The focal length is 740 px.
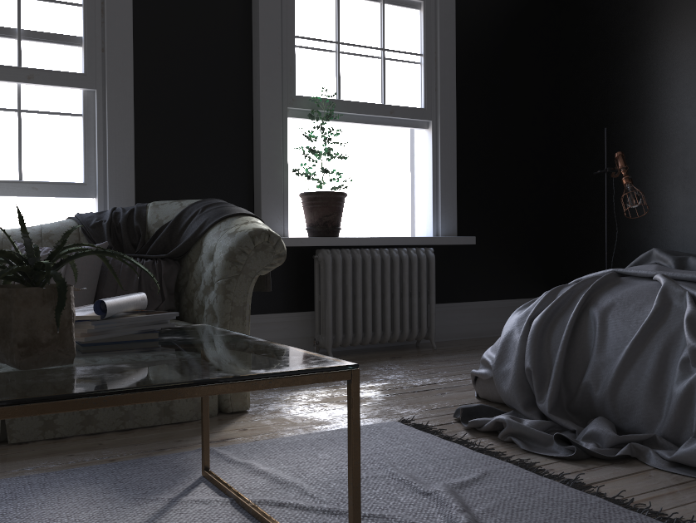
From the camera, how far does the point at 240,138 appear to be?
18.1 ft

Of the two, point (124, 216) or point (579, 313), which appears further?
point (124, 216)

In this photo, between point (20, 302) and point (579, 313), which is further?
point (579, 313)

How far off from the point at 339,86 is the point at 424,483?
3.90 metres

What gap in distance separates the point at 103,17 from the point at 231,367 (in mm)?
3924

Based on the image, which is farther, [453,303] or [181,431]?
[453,303]

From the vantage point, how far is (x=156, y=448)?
3.11 m

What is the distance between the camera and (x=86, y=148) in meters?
4.90

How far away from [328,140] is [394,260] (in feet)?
3.53

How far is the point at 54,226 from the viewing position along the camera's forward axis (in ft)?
14.2

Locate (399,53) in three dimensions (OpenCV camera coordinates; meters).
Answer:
(0.43, -1.73, 6.13)

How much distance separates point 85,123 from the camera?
4.89 meters

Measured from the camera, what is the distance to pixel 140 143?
202 inches

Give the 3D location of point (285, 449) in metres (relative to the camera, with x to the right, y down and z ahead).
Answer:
(-0.26, 0.78, 3.06)

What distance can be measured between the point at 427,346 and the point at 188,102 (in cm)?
273

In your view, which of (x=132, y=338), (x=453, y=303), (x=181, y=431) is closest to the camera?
(x=132, y=338)

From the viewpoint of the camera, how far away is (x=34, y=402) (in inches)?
55.3

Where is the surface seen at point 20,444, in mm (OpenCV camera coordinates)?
(-1423, 793, 3184)

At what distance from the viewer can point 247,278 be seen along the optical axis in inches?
148

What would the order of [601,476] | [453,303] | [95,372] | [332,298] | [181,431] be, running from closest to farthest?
1. [95,372]
2. [601,476]
3. [181,431]
4. [332,298]
5. [453,303]

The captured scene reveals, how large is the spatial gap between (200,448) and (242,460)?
0.84ft

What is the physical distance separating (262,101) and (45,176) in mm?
1625

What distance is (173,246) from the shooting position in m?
4.24
